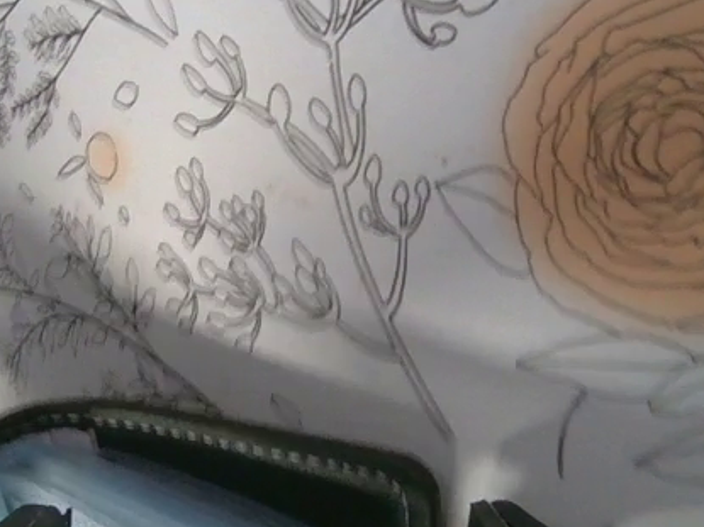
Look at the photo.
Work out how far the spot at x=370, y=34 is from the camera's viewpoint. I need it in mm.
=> Approximately 98 millimetres.
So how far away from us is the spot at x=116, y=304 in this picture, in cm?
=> Approximately 13.8 centimetres.
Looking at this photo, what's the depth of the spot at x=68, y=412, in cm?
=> Approximately 11.9 centimetres.
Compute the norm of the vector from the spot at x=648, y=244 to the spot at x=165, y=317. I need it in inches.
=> Approximately 3.2 inches.
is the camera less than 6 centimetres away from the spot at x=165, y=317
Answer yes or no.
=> No.
